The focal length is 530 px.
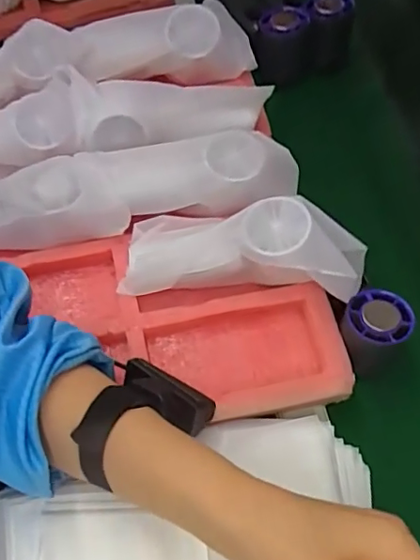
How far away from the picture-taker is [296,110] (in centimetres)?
115.5

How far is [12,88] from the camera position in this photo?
1.744 feet

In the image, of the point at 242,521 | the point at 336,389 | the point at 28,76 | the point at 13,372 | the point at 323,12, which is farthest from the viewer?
the point at 323,12

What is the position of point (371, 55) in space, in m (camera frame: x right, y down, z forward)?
(0.306, -0.423, 1.102)

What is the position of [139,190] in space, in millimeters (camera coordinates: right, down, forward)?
(-63, -78, 474)

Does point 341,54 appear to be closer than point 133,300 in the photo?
No

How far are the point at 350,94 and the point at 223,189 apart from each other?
746 mm

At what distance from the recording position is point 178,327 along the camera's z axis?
450 millimetres

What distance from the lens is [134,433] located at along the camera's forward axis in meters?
0.309

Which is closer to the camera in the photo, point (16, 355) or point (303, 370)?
point (16, 355)

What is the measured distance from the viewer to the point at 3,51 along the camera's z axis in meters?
0.535

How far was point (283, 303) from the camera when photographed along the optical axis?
0.463 meters

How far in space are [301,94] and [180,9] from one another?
1.964 ft

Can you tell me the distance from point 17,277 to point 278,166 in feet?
0.804

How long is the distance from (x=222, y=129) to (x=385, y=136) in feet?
2.390

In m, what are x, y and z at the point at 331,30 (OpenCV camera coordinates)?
(0.127, -0.262, 0.611)

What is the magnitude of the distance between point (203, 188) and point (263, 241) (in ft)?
0.275

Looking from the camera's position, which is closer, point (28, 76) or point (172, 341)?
point (172, 341)

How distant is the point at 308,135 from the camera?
1.213m

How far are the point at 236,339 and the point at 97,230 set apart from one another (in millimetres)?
154

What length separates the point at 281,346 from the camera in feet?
1.481

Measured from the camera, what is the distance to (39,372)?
1.048 feet

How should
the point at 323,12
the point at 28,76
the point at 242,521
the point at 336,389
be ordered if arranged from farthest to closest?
the point at 323,12, the point at 28,76, the point at 336,389, the point at 242,521
